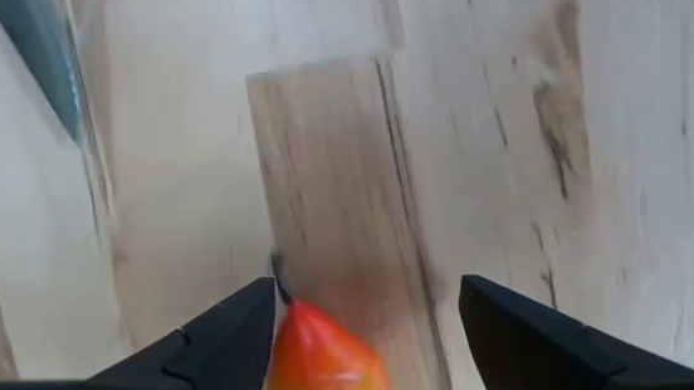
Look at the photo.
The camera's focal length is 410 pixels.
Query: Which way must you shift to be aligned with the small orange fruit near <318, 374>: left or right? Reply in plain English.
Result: In this image, the small orange fruit near <318, 374> sits on the gripper's left.
